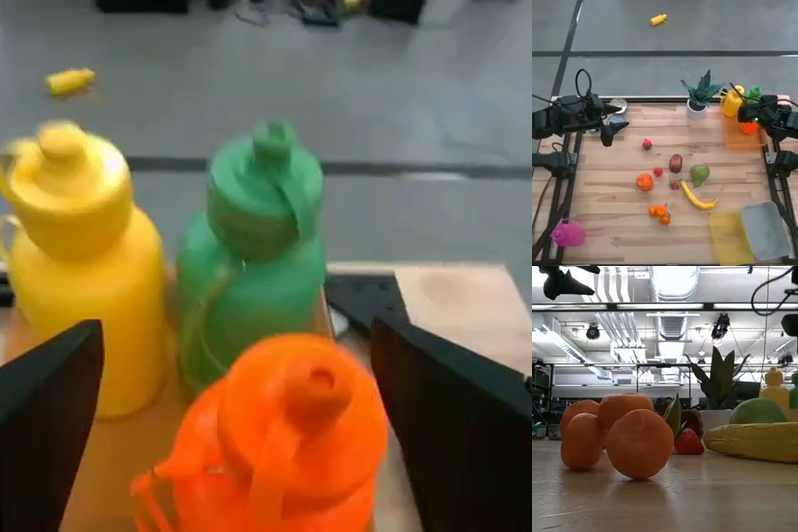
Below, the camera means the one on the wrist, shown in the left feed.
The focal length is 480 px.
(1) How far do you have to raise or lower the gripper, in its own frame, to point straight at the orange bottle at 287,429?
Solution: 2.6 cm down in the wrist view.
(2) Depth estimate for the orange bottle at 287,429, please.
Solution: It's 12.1 cm away.
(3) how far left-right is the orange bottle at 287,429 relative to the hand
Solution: Should be 1.1 cm to the right.
